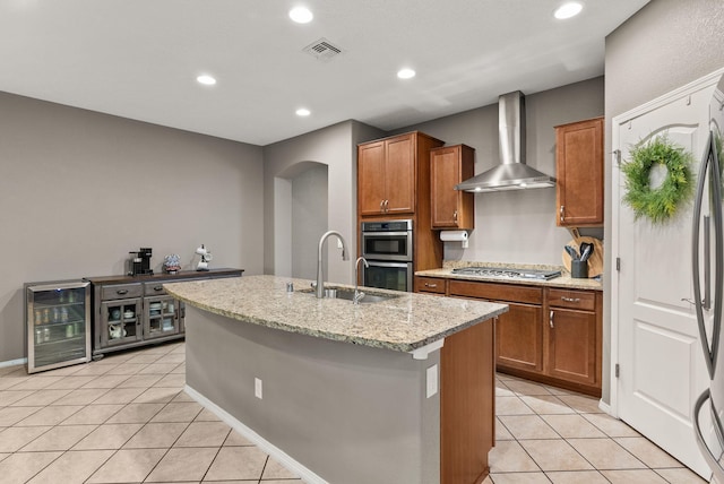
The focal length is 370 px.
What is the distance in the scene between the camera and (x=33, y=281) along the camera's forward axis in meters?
3.89

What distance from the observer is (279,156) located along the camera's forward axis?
569 cm

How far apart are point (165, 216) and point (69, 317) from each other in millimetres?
1607

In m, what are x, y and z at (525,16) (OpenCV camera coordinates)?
(1.10, -1.52, 2.47)

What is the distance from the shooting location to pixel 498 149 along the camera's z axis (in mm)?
4012

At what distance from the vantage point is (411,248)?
4.11 meters

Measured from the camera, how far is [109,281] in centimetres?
399

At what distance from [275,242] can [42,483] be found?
4.14m

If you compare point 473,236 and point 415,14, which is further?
point 473,236

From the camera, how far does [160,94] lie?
3.78 meters

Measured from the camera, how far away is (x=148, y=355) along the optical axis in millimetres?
4125

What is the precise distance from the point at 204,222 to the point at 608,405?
506cm

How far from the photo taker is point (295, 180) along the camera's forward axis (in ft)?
20.0

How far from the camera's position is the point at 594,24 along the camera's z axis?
256cm

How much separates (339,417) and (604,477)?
4.86 ft

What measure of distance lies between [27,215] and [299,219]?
335 centimetres

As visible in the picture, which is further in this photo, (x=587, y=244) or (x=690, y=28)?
(x=587, y=244)

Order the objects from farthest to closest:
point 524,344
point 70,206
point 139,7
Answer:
point 70,206 → point 524,344 → point 139,7

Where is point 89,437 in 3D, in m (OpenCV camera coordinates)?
(-1.77, 1.27, 2.40)

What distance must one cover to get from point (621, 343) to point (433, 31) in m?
2.57

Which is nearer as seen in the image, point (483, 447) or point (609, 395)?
point (483, 447)

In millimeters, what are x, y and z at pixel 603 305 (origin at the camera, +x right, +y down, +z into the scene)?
(1817, 481, 2766)

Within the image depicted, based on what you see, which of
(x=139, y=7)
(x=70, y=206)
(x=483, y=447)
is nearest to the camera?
(x=483, y=447)
